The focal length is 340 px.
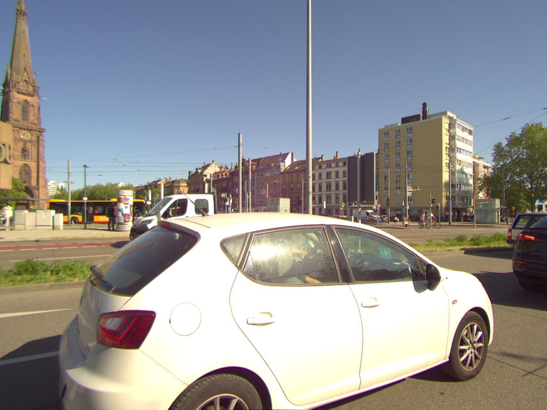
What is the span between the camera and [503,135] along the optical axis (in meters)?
77.3

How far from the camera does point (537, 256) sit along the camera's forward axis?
5.76 meters

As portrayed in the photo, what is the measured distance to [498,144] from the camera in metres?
77.3

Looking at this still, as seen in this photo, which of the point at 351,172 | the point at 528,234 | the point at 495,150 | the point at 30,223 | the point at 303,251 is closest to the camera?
the point at 303,251

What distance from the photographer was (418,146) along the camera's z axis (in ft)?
262

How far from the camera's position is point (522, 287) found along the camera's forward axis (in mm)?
6394

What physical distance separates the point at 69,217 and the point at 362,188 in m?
38.7

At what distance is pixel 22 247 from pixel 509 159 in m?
88.3

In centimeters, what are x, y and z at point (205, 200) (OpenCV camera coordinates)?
(-292, -19, 1433)

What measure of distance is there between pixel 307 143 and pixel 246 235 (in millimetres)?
8645

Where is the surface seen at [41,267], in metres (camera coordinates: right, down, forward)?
(-5.20, 1.34, 7.45)

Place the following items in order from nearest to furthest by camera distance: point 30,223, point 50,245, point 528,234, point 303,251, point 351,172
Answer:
point 303,251, point 528,234, point 351,172, point 50,245, point 30,223

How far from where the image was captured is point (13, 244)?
1304 centimetres

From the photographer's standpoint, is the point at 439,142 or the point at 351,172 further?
the point at 439,142

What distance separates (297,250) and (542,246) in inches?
182

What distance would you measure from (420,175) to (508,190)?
61.1 feet

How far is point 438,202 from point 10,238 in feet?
257

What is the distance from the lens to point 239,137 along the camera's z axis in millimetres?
25348

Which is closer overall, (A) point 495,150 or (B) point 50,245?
(B) point 50,245

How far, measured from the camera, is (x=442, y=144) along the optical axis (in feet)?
254

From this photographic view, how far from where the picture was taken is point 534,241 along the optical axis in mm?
5822

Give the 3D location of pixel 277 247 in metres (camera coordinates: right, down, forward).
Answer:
(0.03, 0.38, 3.17)

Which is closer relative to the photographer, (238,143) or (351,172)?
(351,172)
